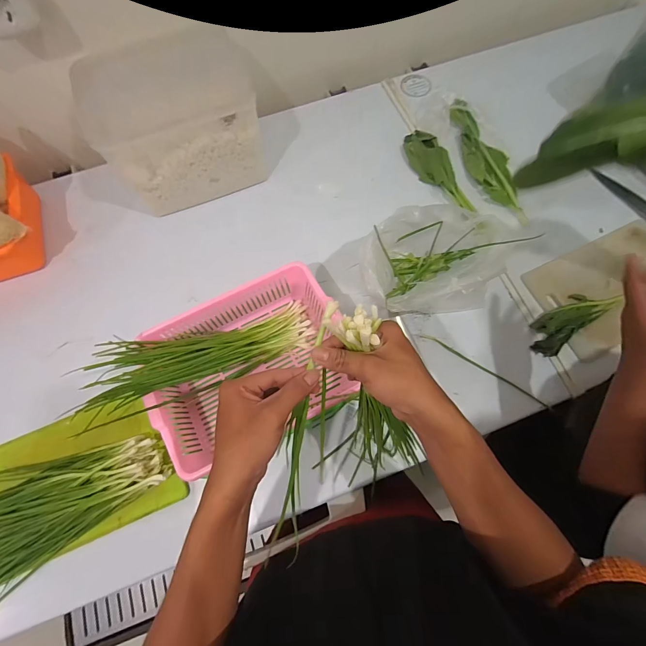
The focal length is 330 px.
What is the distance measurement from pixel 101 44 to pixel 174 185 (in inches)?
10.40

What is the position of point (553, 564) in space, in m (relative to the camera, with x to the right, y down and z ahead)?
(0.204, 0.213, 0.289)

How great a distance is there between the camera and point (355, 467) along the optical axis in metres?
0.545

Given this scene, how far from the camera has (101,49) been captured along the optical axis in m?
0.596

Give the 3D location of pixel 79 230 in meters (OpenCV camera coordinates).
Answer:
(-0.512, -0.195, 0.687)

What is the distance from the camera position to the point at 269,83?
0.803 metres

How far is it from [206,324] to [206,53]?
1.666ft

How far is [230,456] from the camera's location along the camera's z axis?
0.285 m

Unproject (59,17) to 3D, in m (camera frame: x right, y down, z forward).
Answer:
(-0.447, -0.519, 0.555)

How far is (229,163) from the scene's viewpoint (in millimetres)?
647

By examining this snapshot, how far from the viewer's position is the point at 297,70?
82.4 centimetres

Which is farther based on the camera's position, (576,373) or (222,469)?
(576,373)

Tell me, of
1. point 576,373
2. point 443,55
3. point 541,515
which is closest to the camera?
point 541,515

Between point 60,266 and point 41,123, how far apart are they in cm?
31.6

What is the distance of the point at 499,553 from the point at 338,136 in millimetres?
818

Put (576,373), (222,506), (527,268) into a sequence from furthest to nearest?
1. (527,268)
2. (576,373)
3. (222,506)

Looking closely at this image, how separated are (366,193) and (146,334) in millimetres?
526

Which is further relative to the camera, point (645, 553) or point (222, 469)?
point (645, 553)

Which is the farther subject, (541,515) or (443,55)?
(443,55)

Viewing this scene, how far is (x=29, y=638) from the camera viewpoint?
51.92 inches

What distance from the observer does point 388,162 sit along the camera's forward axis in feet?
2.473

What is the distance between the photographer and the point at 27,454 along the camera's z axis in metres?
0.569

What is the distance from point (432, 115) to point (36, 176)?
0.937 metres
